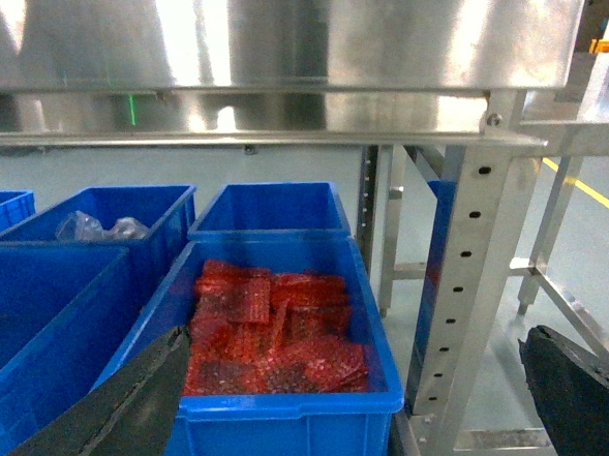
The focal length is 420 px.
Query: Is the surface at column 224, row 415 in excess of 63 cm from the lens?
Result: no
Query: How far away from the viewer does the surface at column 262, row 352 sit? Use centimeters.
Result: The depth is 65.9 cm.
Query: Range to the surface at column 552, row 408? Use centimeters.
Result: Approximately 8.6 cm.
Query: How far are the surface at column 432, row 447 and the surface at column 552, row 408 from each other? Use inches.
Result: My estimate is 25.1 in.
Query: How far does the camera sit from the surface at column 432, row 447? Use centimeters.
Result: Maybe 62.6 cm.
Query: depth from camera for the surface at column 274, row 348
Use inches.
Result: Looks like 25.2 in.
